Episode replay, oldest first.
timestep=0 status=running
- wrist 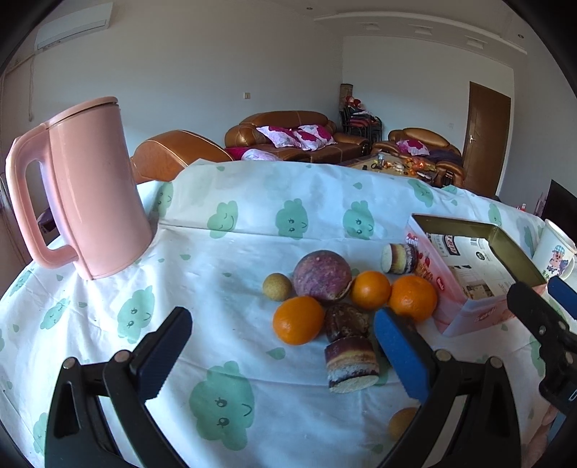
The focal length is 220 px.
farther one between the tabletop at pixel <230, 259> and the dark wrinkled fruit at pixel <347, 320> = the tabletop
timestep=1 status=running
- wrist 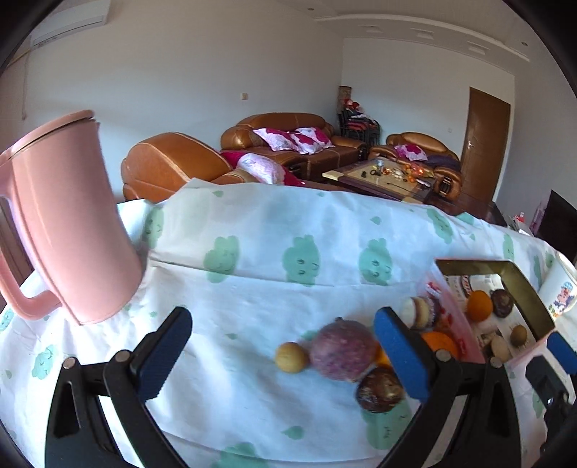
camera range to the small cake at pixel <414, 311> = 0.174 m
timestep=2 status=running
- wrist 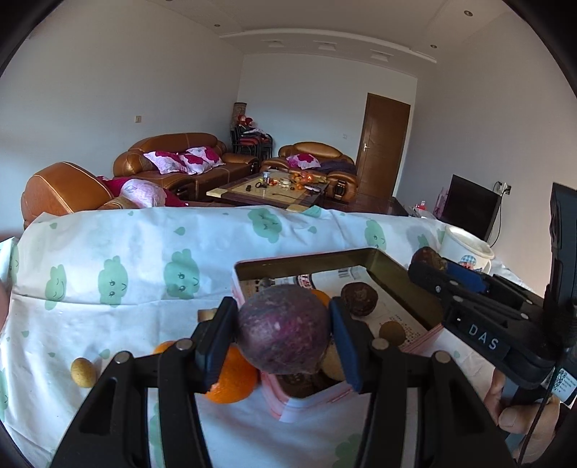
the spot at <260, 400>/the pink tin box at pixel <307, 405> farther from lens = the spot at <260, 400>
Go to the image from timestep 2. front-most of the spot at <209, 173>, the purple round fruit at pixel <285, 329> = the purple round fruit at pixel <285, 329>
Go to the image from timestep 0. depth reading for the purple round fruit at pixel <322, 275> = 0.172 m
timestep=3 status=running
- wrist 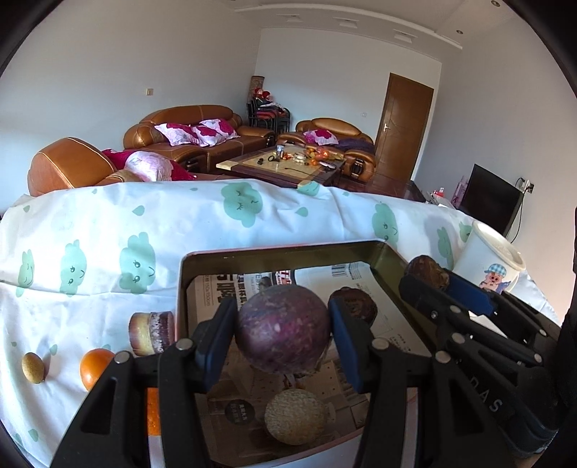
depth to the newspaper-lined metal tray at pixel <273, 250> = 0.185 m
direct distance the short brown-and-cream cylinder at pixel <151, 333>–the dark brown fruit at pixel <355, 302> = 0.153 m
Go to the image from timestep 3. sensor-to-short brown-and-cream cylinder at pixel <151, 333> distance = 0.117 m
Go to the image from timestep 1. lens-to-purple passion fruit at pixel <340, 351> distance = 0.137 m
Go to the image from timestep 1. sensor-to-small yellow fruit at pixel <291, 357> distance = 0.154 m
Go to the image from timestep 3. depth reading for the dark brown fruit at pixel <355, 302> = 0.167 m
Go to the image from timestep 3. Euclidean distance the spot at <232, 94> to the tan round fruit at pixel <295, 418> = 4.238 m
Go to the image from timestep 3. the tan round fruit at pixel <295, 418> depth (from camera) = 0.089 m
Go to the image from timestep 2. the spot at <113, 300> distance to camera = 0.192 m
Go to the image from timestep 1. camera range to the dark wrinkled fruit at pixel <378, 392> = 0.118 m
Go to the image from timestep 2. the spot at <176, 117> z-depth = 2.530 m
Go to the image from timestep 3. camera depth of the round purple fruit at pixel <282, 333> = 0.090 m
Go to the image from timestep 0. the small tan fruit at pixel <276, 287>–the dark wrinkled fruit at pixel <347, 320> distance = 0.069 m
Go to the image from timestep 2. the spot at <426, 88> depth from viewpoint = 2.508 m
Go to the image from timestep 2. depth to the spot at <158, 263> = 0.230 m
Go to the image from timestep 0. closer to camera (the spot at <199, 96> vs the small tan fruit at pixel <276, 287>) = the small tan fruit at pixel <276, 287>
